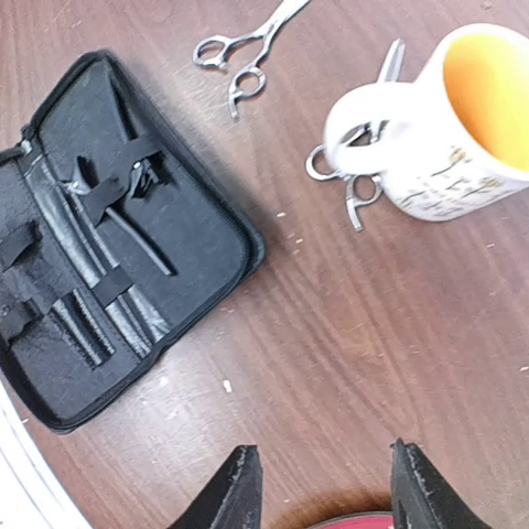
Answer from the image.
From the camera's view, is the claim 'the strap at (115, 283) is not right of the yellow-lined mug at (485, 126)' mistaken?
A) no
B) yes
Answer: A) no
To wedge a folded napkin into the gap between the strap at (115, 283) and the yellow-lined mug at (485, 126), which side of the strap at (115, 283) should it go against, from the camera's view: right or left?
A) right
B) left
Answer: A) right
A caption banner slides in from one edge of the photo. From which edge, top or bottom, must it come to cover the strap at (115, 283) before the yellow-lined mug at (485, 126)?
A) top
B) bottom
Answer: B) bottom
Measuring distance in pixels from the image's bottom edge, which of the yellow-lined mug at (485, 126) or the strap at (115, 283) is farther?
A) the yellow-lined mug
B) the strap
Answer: A) the yellow-lined mug
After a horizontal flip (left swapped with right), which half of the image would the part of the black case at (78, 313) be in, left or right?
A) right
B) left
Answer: A) right
